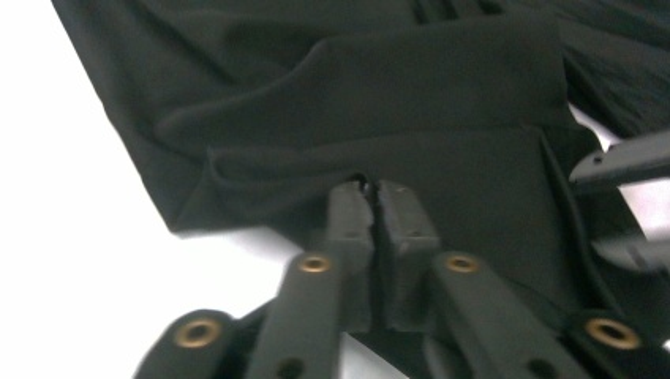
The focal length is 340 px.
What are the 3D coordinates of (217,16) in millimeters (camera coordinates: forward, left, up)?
(131, 45, 66)

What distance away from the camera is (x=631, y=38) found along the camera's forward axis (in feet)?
0.78

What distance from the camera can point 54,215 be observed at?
10.2 centimetres

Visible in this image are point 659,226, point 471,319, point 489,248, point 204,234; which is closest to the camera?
point 471,319

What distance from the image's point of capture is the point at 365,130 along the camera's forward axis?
13.2 centimetres

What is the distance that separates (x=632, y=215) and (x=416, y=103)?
0.11 m

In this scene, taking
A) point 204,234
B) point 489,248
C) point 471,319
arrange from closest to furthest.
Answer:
1. point 471,319
2. point 204,234
3. point 489,248

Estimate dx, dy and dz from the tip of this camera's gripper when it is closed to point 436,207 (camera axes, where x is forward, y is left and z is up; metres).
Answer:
(0.009, -0.026, 0.000)

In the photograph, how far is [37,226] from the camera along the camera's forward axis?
0.10m

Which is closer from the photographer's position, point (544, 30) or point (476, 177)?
point (476, 177)

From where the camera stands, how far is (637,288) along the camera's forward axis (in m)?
0.13

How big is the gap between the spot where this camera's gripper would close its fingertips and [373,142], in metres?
0.03

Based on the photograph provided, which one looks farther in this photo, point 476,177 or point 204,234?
point 476,177

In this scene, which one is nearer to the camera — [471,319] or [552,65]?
[471,319]

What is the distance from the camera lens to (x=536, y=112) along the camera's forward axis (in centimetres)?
16.4

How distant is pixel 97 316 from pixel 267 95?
8.5cm

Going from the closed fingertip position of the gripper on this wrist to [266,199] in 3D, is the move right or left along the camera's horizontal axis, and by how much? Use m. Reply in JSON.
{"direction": "left", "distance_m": 0.030}

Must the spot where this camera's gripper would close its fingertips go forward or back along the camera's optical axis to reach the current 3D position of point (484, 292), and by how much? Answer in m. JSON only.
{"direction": "back", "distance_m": 0.054}

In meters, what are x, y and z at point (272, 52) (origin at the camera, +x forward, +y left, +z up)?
(0.138, 0.025, 0.055)

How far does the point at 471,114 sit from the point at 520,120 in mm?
28

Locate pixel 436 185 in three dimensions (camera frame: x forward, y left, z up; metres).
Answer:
(0.126, -0.038, 0.001)

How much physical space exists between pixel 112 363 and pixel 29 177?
64 mm

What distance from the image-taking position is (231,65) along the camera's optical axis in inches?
5.01

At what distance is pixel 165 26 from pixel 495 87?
0.469 ft

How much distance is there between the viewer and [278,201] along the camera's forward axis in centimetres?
10.0

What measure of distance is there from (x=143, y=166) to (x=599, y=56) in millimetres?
267

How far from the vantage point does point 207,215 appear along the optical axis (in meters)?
0.10
